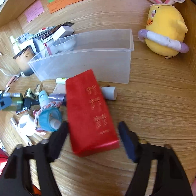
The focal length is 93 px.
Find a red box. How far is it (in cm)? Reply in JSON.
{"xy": [90, 114], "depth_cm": 11.3}
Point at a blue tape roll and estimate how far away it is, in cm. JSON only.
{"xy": [48, 118], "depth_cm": 12.2}
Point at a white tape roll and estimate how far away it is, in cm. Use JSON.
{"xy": [26, 125], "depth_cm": 13.4}
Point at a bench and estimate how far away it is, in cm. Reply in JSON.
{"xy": [154, 105], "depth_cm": 12.9}
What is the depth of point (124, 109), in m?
0.140
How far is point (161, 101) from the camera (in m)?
0.129
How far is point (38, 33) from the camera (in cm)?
27.7
